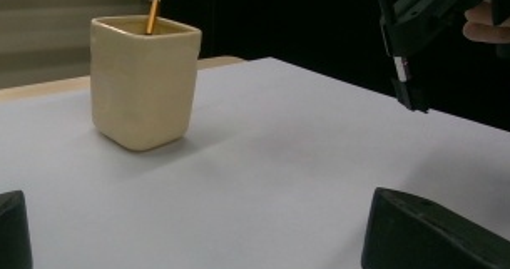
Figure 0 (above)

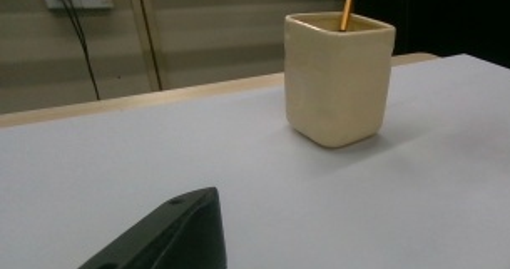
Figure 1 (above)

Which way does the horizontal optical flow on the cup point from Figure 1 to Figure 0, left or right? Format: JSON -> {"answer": "left"}
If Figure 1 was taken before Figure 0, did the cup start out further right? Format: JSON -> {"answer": "yes"}
